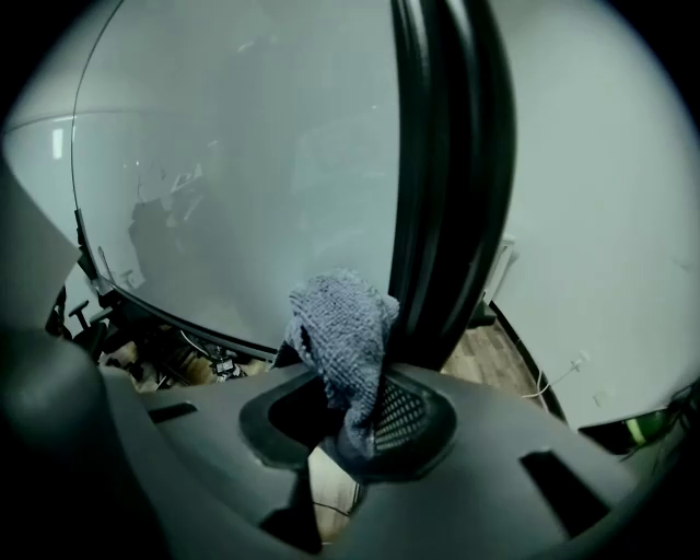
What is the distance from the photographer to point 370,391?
0.253 feet

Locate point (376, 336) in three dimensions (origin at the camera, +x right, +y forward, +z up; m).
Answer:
(0.014, 0.084, -0.031)

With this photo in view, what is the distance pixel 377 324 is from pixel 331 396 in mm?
49

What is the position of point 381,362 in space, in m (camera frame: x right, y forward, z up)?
(0.016, 0.083, -0.046)

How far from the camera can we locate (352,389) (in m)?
0.078

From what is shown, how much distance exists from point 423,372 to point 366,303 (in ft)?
0.158

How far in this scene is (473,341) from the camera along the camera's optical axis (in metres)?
1.178

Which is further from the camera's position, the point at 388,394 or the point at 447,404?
the point at 388,394

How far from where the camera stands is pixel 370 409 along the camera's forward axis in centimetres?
7.9

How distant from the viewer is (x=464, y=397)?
0.172ft

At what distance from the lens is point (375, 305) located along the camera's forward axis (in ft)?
0.295

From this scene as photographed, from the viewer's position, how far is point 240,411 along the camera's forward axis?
4.4cm

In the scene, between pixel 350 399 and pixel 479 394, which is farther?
pixel 350 399

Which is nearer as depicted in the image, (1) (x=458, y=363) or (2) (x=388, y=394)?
(2) (x=388, y=394)

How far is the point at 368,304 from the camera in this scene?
88mm

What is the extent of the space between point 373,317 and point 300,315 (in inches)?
1.57

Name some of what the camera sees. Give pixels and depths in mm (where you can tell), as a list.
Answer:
- black frame bar (448, 164)
- cloth (339, 328): 83 mm

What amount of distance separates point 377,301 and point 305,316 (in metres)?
0.041
